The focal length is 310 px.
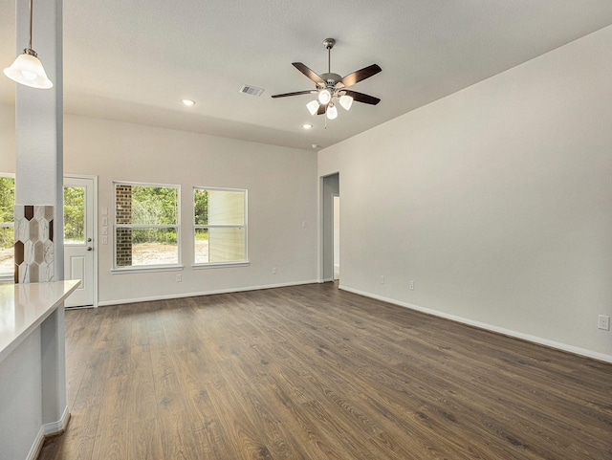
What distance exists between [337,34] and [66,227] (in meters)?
4.61

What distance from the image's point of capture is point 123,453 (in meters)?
1.63

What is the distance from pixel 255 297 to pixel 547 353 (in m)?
3.98

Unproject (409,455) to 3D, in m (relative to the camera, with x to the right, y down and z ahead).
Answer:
(0.54, 1.18, 1.60)

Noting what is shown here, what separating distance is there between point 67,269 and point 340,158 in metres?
4.89

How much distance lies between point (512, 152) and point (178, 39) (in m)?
3.55

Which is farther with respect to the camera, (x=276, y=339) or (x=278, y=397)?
(x=276, y=339)

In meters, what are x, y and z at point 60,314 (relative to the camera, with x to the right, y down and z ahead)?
(-1.48, 0.51, 1.84)

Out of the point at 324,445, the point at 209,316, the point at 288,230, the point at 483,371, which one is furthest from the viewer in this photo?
the point at 288,230

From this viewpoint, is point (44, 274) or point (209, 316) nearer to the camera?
point (44, 274)

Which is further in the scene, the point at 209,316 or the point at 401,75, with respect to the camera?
the point at 209,316

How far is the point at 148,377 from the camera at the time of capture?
8.16ft

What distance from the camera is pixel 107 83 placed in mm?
3578

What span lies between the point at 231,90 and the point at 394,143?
8.38ft

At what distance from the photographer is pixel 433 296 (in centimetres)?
420

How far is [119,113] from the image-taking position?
4496 millimetres

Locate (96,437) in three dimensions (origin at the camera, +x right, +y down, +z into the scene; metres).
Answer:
(-1.21, 1.20, 1.76)

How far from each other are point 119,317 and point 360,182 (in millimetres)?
4304

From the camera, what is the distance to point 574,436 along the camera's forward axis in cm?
173

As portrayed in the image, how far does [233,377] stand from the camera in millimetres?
2480

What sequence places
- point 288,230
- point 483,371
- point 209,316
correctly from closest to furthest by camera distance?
1. point 483,371
2. point 209,316
3. point 288,230

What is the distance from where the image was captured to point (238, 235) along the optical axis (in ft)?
19.5

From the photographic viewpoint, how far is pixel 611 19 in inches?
99.9
